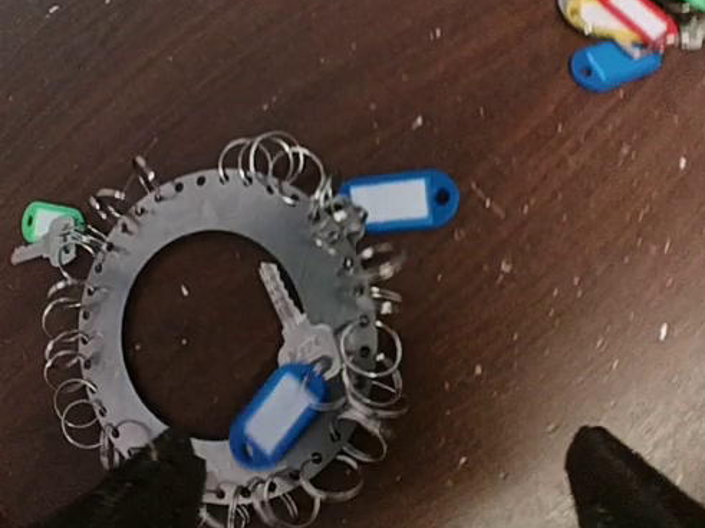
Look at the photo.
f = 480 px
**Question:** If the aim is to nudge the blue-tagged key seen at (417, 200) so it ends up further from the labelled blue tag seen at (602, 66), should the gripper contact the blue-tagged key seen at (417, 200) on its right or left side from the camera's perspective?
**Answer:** Right

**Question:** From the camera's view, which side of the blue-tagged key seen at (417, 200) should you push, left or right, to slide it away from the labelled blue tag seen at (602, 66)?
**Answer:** Right

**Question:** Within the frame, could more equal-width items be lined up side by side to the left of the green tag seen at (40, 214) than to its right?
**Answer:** No

